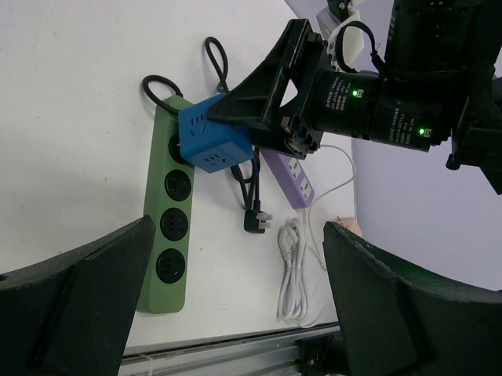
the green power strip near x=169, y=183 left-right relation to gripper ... left
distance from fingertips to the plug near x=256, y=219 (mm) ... 326
